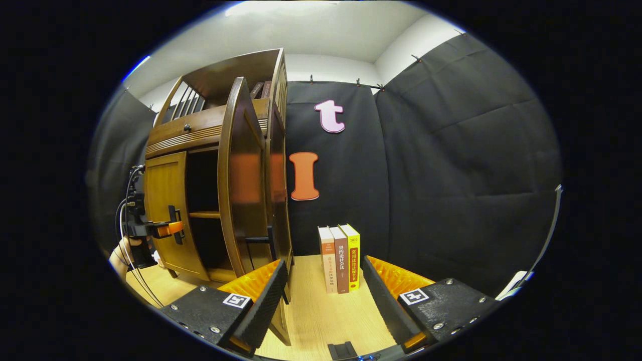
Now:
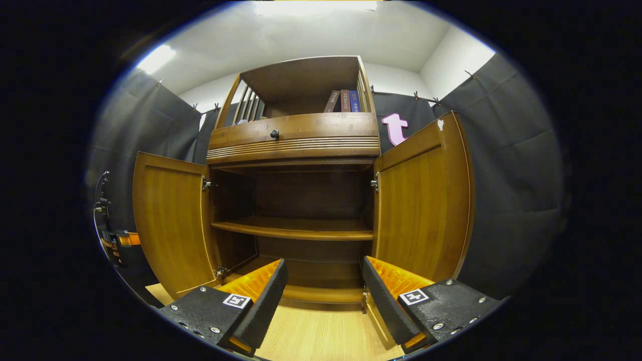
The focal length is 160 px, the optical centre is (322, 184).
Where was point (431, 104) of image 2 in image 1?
[374, 90]
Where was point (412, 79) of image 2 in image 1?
[364, 69]
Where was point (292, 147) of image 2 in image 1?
[199, 137]
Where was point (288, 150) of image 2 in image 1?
[195, 140]
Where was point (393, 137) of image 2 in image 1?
[325, 123]
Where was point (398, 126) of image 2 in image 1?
[332, 111]
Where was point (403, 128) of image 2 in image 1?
[337, 114]
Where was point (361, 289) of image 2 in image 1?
hidden
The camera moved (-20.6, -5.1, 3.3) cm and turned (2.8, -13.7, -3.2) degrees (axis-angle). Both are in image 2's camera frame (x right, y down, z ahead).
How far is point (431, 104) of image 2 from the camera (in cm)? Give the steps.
In image 1: (374, 90)
Lens distortion: too large to triangulate
Depth ≈ 104.9 cm
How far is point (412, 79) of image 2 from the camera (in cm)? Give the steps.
In image 1: (364, 69)
Lens distortion: too large to triangulate
Depth ≈ 168.7 cm
